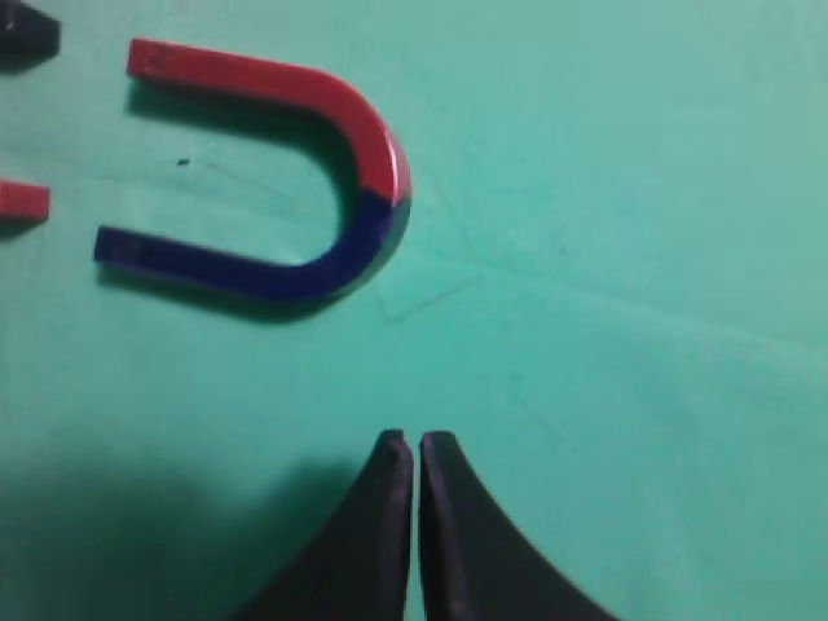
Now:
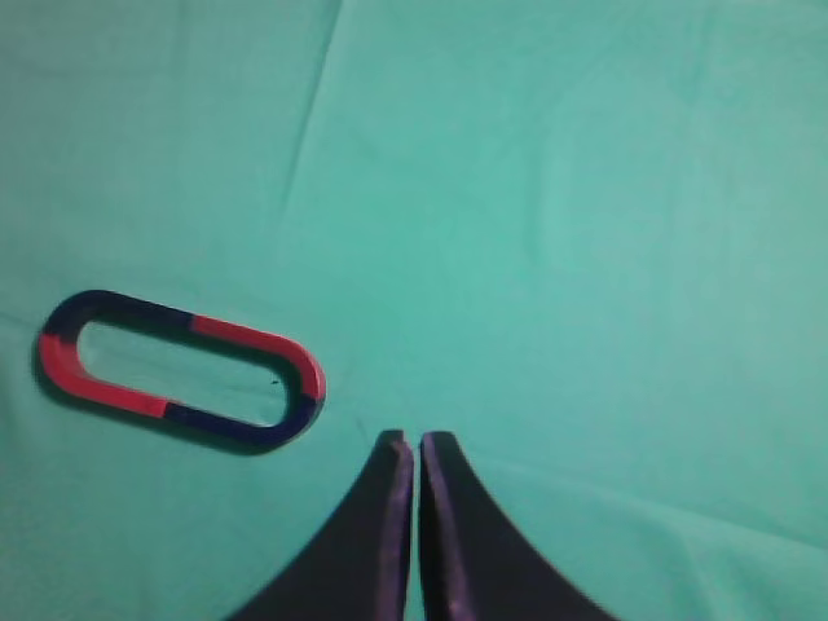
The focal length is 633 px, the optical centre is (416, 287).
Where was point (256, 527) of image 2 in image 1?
[201, 398]
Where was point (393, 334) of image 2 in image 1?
[425, 48]
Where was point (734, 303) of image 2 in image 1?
out of view
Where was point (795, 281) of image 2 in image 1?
out of view
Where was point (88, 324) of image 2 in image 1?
out of view
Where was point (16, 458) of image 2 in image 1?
out of view
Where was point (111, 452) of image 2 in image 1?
out of view
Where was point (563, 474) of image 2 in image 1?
[767, 307]
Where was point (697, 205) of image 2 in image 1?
out of view
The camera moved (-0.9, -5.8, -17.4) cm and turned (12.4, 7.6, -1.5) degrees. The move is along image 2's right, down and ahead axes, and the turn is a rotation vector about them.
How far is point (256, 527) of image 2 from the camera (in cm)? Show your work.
In image 1: (201, 398)
Lens distortion: small
With the camera's turn undone = (201, 398) rotated by (-12.4, -7.6, 1.5) degrees = (79, 551)
Shift in x = 79 - 256 = -177 px
Pixels from centre = 79 - 416 = -337 px
Depth = (focal length * move right - pixels from centre * move ahead) / shift = (633 * (-0.9) - (-337) * (-17.4)) / (-177) = (-569.7 - 5863.8) / (-177) = -6433.5 / (-177) = 36.3 cm
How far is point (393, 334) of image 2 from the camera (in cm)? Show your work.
In image 1: (425, 48)
Lens distortion: small
With the camera's turn undone = (425, 48) rotated by (-12.4, -7.6, 1.5) degrees = (346, 193)
Shift in y = 193 - 334 = -141 px
Pixels from centre = 193 - 287 = -94 px
Depth = (focal length * move down - pixels from centre * move ahead) / shift = (633 * (-5.8) - (-94) * (-17.4)) / (-141) = (-3671.4 - 1635.6) / (-141) = -5307 / (-141) = 37.6 cm
